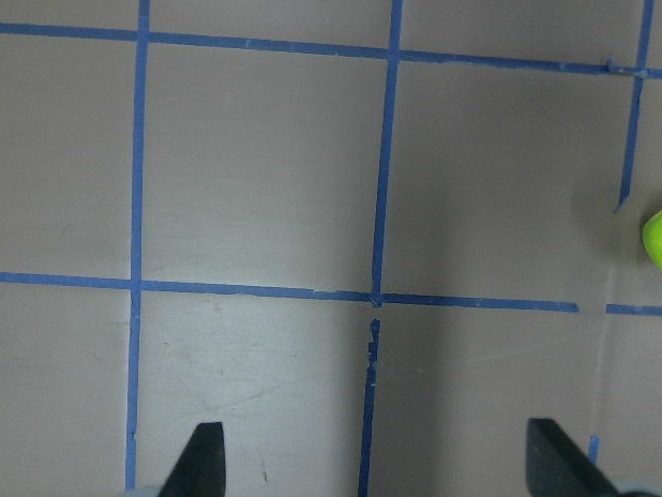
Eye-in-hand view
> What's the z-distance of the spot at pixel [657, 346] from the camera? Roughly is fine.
roughly 51 cm
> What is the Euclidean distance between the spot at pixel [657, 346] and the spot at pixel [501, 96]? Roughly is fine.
roughly 30 cm
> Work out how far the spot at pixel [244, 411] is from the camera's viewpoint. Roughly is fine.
roughly 51 cm
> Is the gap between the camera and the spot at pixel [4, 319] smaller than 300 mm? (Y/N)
N
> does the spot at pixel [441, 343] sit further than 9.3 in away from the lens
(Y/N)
Y
